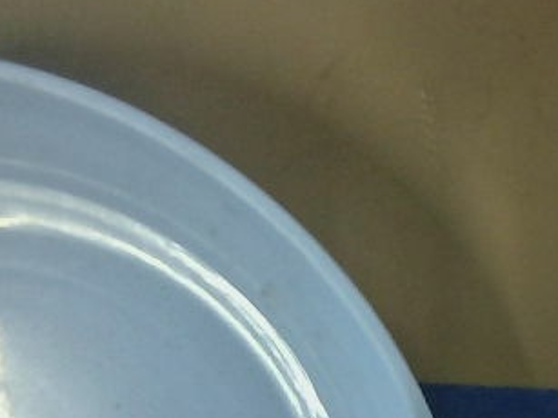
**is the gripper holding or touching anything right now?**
no gripper is visible in the photo, so i can't see it holding or touching anything.

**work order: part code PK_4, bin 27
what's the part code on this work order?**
PK_4

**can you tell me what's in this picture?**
it's a close-up of part of a shiny, pale bluish round plate on a brownish surface, with a strip of dark blue at the bottom right.

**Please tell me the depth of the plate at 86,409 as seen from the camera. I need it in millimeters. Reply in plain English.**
From the viewpoint of this photo, the plate at 86,409 is 180mm away.

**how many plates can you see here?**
there's just one plate, and only part of it is in view.

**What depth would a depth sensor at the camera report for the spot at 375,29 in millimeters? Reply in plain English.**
The z-distance from the camera to the spot at 375,29 is 167mm.

